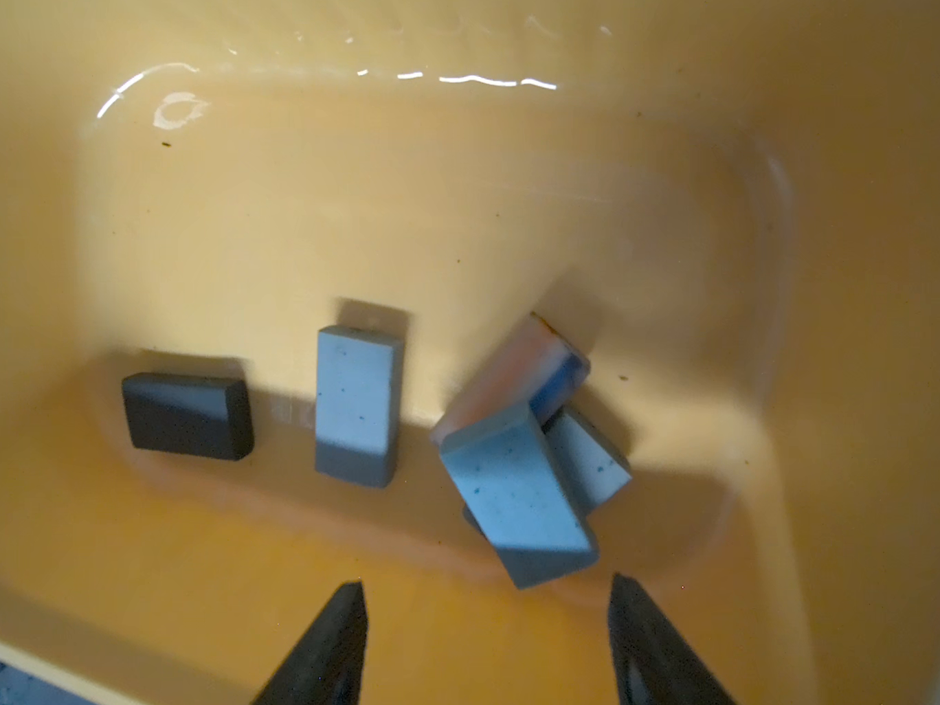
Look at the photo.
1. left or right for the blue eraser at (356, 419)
Left.
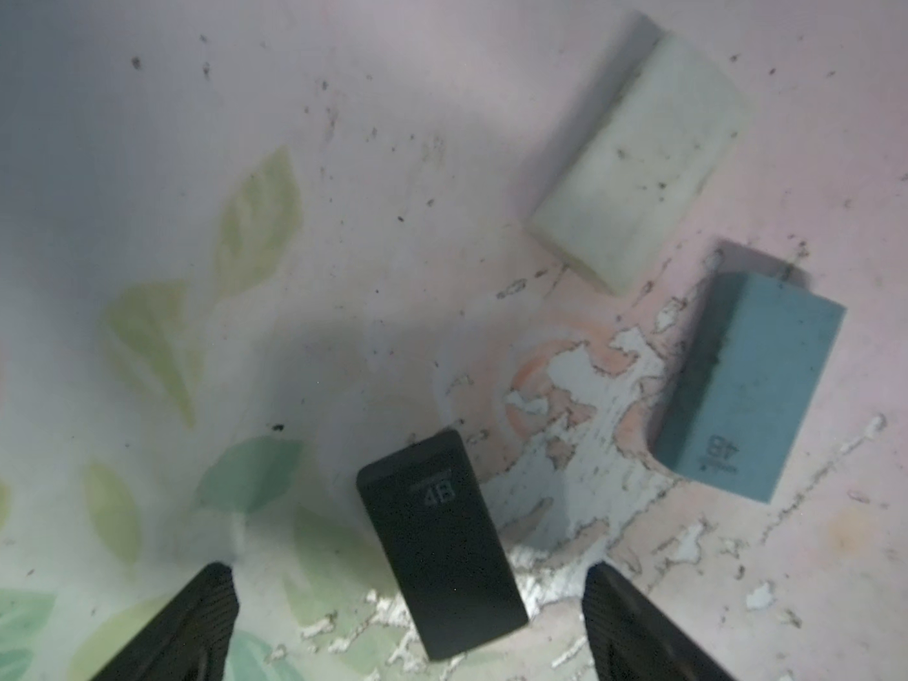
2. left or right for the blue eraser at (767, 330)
Right.
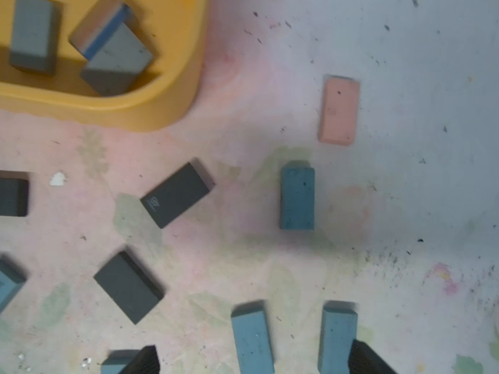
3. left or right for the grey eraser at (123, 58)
Left.
